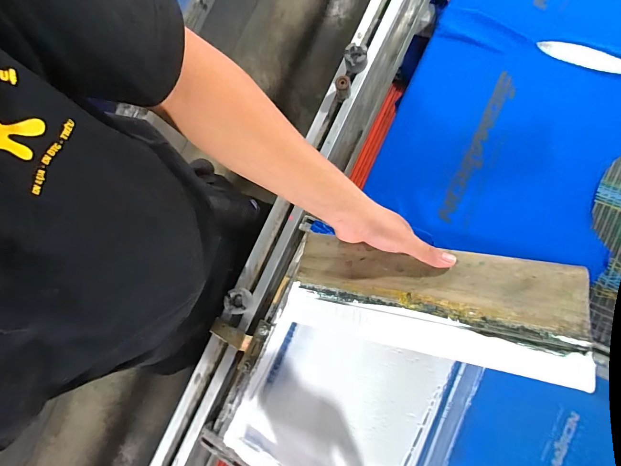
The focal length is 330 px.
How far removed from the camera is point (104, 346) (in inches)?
12.71

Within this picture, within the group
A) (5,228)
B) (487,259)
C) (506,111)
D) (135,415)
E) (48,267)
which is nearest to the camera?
(5,228)

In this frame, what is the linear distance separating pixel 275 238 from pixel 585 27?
61.7 centimetres

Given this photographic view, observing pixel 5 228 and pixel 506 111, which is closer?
pixel 5 228

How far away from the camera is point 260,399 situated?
0.54 m

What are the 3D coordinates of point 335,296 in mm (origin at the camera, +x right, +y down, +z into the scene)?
(32, 82, 429)

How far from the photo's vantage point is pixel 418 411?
47.8 cm

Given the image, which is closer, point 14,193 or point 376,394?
point 14,193

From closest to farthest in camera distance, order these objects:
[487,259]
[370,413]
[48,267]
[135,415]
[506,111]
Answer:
[48,267] < [487,259] < [370,413] < [506,111] < [135,415]

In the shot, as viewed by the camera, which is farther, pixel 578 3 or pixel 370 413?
pixel 578 3

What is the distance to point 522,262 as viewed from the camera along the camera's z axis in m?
0.38

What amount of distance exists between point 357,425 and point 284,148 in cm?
41.8

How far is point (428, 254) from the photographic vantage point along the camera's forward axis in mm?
395

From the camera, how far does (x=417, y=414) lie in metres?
0.48

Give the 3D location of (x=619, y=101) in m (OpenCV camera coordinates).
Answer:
(0.484, -0.206, 0.523)

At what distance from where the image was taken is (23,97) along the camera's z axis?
175 millimetres

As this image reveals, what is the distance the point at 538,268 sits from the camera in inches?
14.79

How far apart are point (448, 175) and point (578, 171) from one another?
0.19m

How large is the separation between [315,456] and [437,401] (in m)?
0.20

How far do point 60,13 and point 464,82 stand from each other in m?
0.56

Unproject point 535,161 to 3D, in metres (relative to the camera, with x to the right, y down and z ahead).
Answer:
(0.354, -0.113, 0.526)

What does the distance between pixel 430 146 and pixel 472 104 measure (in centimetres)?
9.7

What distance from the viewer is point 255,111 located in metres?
0.32
